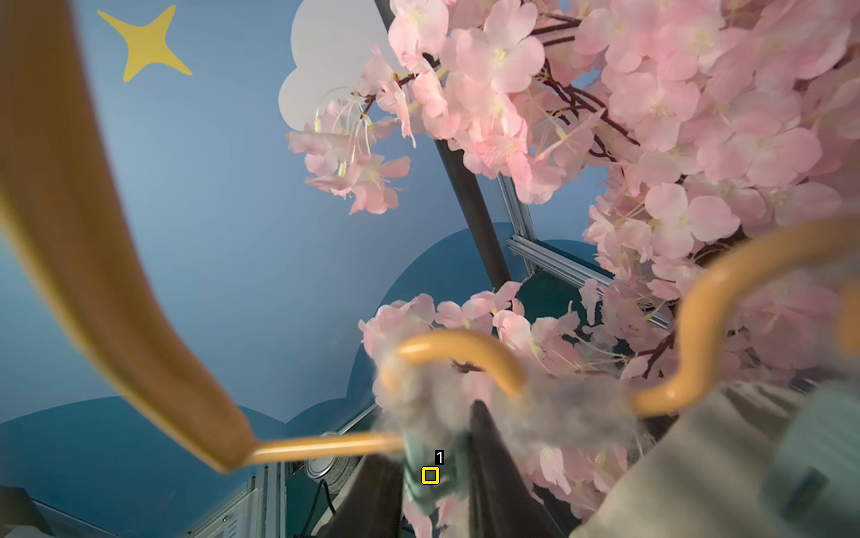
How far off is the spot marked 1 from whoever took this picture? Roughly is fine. 74 mm
